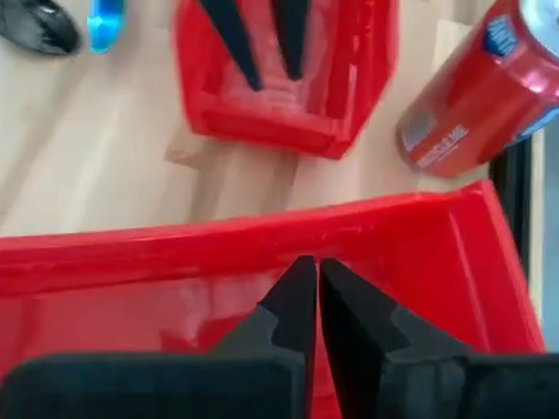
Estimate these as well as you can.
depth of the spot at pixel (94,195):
24 cm
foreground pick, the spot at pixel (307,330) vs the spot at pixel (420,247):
the spot at pixel (307,330)
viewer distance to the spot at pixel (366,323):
7 cm
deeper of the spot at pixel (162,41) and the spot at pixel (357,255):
the spot at pixel (162,41)
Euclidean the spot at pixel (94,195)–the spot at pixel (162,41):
13 cm
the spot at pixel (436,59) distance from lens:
31 cm
